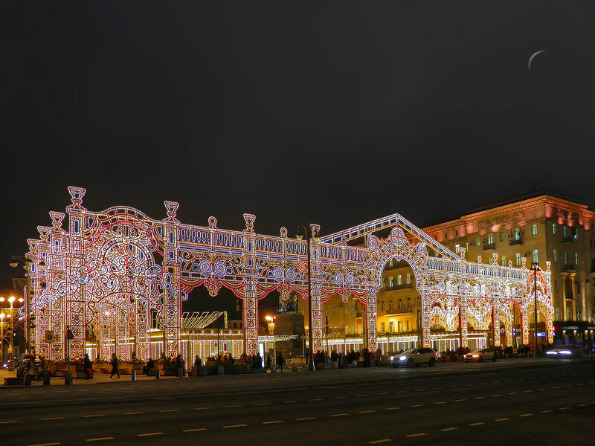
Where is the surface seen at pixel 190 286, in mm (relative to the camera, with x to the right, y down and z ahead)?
(-6650, 3935, 41312)

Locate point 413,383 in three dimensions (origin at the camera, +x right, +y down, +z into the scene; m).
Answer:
(4.92, 6.81, 28.38)

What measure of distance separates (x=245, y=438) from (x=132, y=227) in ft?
93.3

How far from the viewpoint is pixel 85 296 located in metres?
38.9

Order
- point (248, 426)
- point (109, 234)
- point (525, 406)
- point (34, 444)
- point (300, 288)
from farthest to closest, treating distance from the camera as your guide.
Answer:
1. point (300, 288)
2. point (109, 234)
3. point (525, 406)
4. point (248, 426)
5. point (34, 444)

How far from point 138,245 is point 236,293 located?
7.75m

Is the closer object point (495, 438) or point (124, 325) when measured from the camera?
point (495, 438)

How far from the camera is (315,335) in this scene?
47.7 meters

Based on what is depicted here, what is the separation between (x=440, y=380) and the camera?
97.4ft

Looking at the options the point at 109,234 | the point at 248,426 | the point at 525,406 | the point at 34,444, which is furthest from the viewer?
the point at 109,234

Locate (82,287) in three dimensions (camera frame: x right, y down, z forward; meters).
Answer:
(-12.09, 3.61, 37.50)

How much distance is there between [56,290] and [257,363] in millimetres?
13591

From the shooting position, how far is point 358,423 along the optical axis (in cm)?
1483

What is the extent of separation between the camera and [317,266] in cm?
4822

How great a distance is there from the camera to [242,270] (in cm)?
4394

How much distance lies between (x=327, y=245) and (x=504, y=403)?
3079cm

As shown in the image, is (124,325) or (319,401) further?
(124,325)

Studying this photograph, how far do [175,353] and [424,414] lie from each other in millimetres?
26907

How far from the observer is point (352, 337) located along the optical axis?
6594cm

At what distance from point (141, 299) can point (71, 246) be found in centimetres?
522

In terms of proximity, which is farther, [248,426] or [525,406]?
[525,406]

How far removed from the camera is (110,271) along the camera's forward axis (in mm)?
38562

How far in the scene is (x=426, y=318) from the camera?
2215 inches
